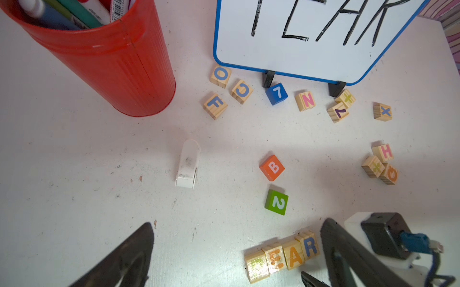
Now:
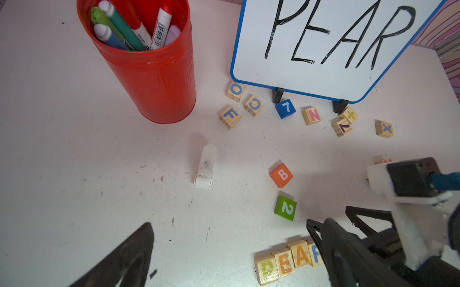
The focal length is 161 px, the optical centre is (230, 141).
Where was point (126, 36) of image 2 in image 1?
[74, 12]
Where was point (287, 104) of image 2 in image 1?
[278, 89]
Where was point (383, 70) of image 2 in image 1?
[385, 46]
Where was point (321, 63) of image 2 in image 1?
[316, 40]
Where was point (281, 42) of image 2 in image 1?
[270, 16]
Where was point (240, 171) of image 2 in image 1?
[227, 166]
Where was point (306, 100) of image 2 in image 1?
[299, 83]
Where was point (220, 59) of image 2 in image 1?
[202, 39]
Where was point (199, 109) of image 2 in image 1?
[179, 98]
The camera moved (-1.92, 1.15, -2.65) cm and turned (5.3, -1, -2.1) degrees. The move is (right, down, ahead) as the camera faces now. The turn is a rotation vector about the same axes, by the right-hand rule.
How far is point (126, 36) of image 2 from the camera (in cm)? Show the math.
In image 1: (74, 12)
Lens distortion: small, but non-square pixels can throw off triangulation
Estimated depth ≈ 19.8 cm
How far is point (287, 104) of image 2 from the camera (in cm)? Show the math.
In image 1: (278, 89)
Lens distortion: small
With the camera's turn undone = (278, 89) rotated by (-5.3, 1, 2.1) degrees = (281, 107)
Parallax in x = 281 - 287 = -6 px, too small to triangulate
Estimated depth ≈ 33.0 cm
